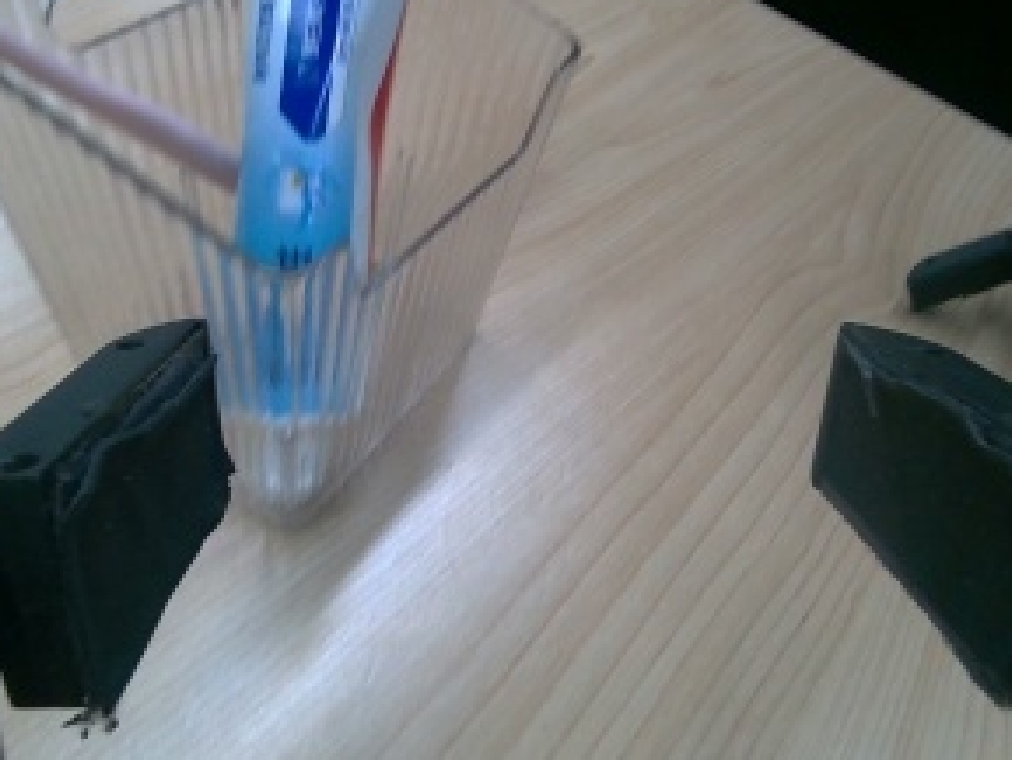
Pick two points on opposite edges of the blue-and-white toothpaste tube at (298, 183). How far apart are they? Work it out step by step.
Actual size ≈ 3.1 cm
Edge pixels: (241, 181), (374, 187)
Size in pixels = √((374 − 241)² + (187 − 181)²) = 133 px
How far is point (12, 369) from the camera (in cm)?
22.1
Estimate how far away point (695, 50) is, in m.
0.413
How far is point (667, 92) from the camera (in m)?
0.382
